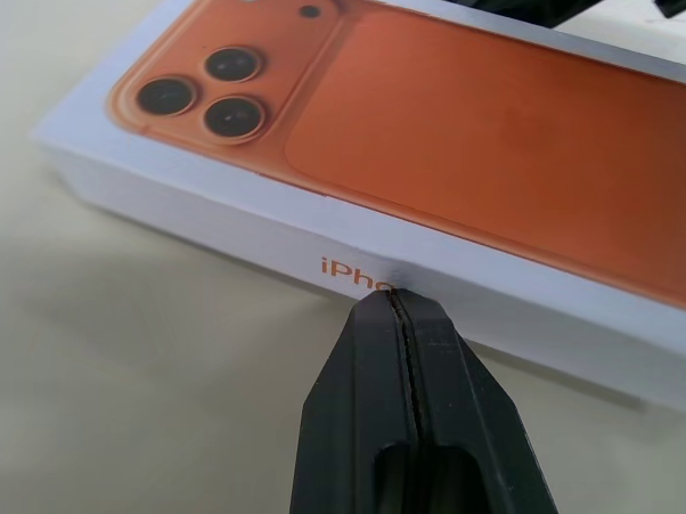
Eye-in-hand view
real distance the surface at (x=579, y=285) to the surface at (x=115, y=119)	10.6 cm
real distance the surface at (x=561, y=125) to the surface at (x=647, y=75)	3.4 cm
real distance the surface at (x=117, y=50) to the surface at (x=241, y=57)	3.2 cm
